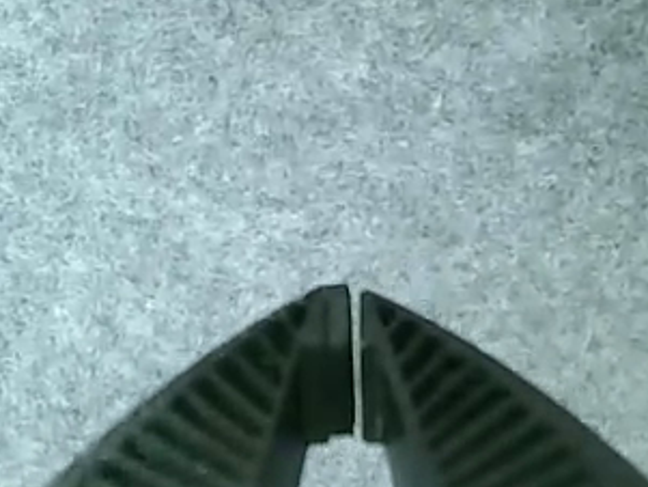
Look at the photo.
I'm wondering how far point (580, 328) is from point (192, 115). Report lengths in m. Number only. 0.117
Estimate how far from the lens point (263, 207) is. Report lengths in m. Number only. 0.266
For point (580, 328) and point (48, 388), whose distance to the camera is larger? point (48, 388)
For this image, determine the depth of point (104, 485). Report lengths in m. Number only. 0.101
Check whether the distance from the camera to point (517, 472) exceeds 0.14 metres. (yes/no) No
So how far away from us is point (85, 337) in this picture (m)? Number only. 0.289
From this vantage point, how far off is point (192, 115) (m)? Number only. 0.265
